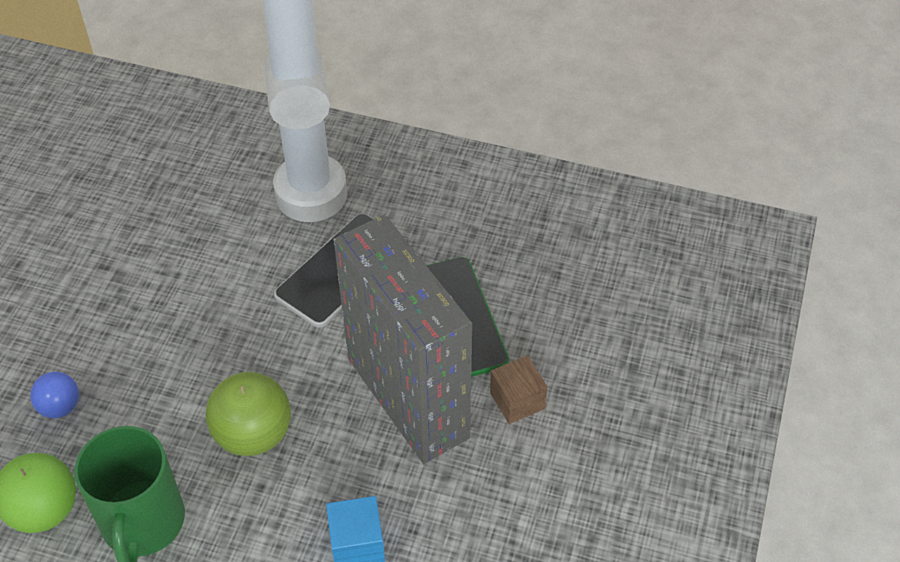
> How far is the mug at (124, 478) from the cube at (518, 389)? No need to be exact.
40 centimetres
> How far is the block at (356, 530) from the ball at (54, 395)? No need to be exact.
34 centimetres
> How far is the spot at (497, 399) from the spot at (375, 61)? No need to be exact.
165 centimetres
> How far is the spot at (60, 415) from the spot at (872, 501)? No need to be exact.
143 centimetres
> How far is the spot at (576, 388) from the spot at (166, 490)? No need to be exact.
43 centimetres
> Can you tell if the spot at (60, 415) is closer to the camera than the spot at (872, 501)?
Yes
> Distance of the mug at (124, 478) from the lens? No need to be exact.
123 centimetres
